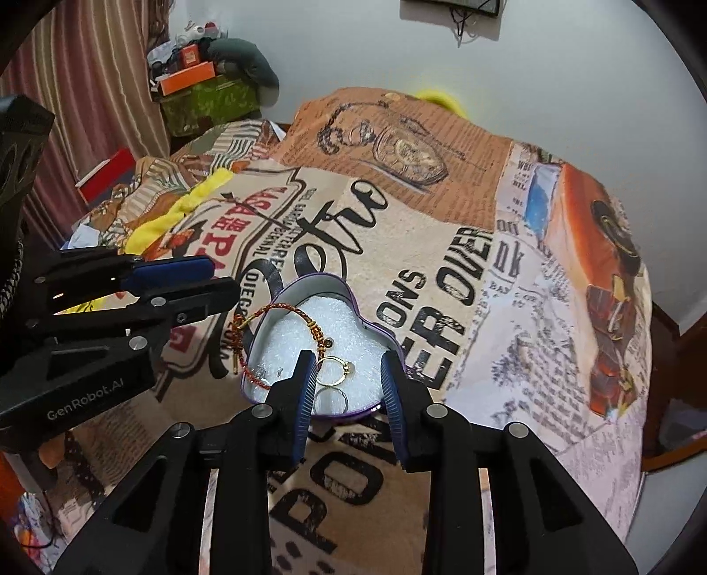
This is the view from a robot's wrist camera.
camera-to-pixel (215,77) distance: 0.956 metres.
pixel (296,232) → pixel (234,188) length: 0.163 metres.
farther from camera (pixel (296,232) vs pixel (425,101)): Pixel (425,101).
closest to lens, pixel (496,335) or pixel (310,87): Pixel (496,335).
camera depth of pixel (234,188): 0.349 metres.
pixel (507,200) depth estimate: 0.399 metres.
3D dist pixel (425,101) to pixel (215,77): 1.174 metres.
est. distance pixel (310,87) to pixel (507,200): 1.282 metres.
